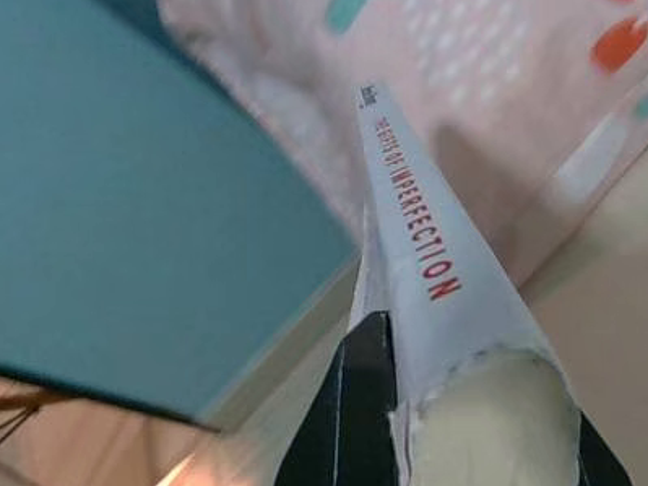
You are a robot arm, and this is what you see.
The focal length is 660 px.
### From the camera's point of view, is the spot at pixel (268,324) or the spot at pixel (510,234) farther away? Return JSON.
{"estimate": "spot at pixel (268,324)"}

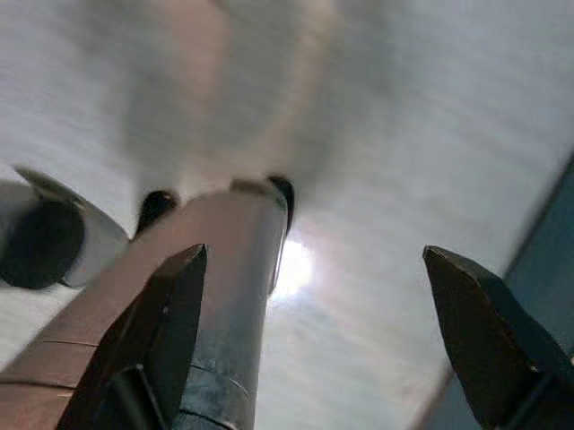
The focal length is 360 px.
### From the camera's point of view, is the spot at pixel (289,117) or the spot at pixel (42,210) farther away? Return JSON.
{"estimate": "spot at pixel (289,117)"}

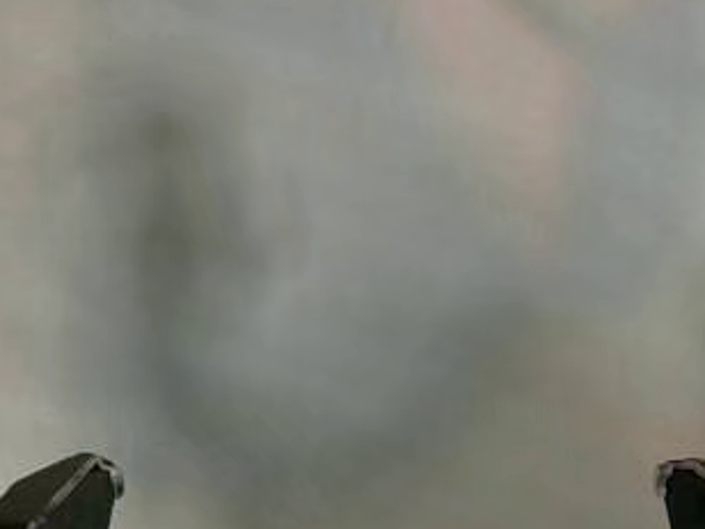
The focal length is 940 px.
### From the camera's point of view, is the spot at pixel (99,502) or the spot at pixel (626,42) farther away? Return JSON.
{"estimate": "spot at pixel (626,42)"}

